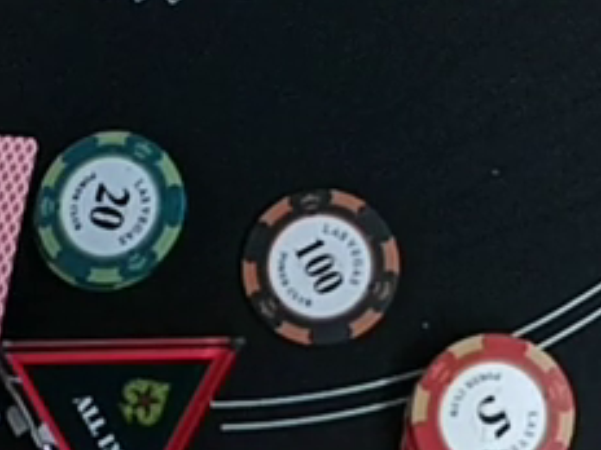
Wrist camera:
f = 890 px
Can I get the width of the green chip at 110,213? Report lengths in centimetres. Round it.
4 cm, roughly.
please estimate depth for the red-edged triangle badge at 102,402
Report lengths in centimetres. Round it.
It's about 23 cm away.
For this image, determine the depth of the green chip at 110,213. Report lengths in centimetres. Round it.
Roughly 22 cm from the viewpoint.
